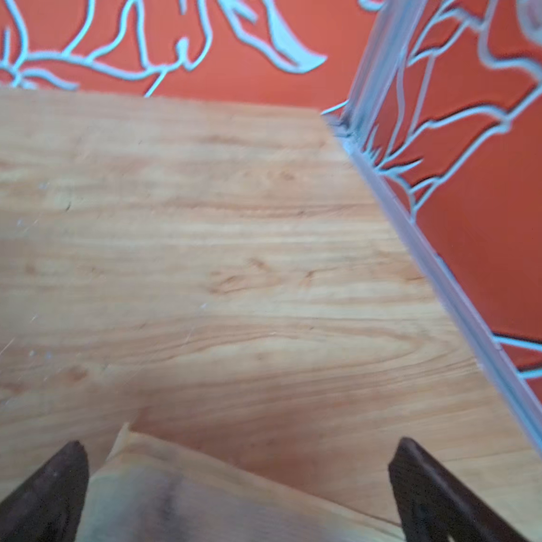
The displacement from the fingertips to the cloth near column 190, row 511 in the end-effector frame is 1 inch left, 3 inches down and 1 inch forward.
